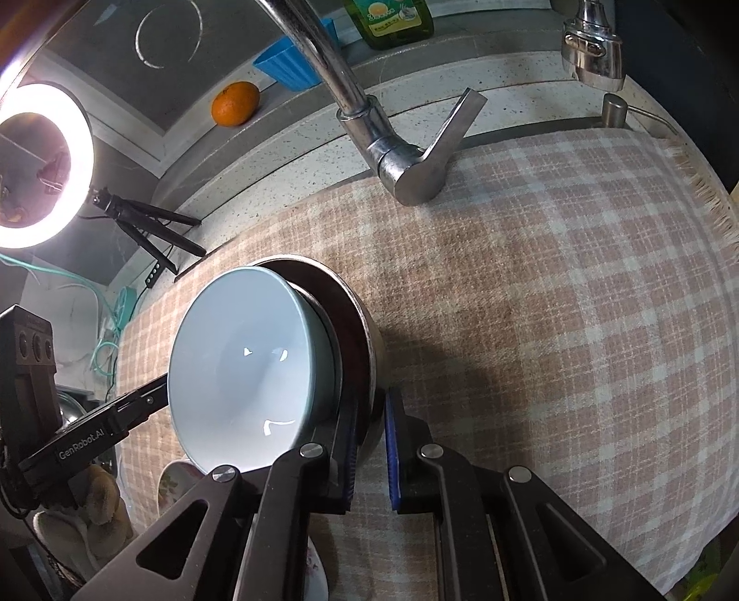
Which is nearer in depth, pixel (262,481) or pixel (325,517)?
pixel (262,481)
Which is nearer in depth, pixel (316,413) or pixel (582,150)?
pixel (316,413)
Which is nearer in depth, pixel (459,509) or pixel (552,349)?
pixel (459,509)
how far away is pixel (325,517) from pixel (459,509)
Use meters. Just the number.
0.174
